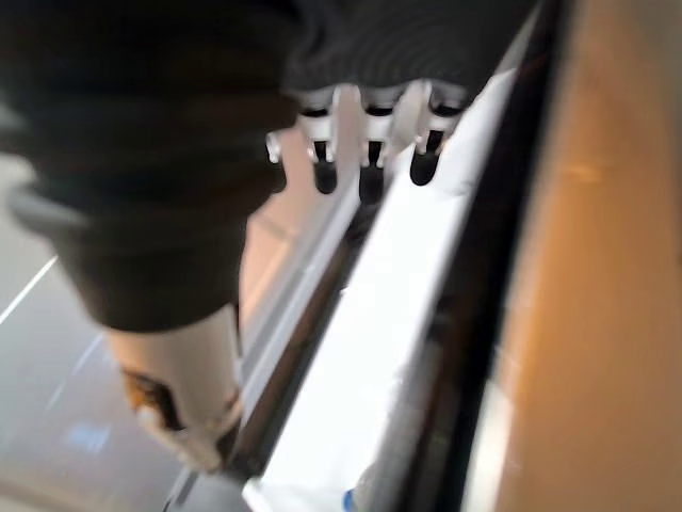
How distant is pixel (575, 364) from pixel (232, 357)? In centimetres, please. Around 12.8 cm.
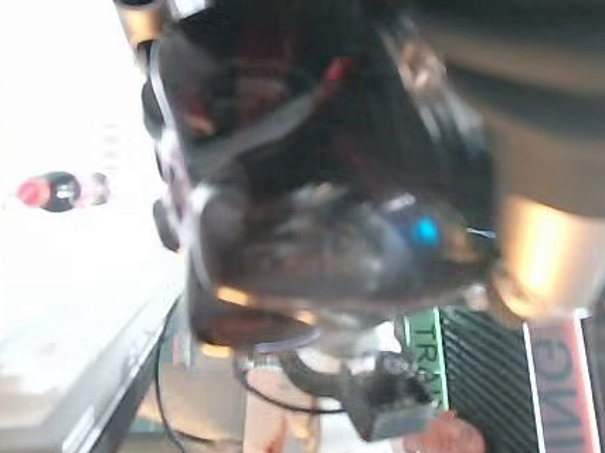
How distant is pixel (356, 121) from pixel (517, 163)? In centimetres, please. Around 2.9 cm.
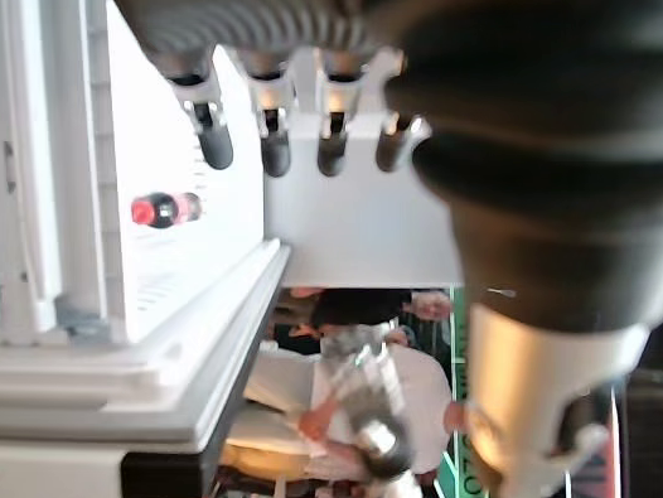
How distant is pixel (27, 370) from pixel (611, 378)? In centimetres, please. Around 25.7 cm.
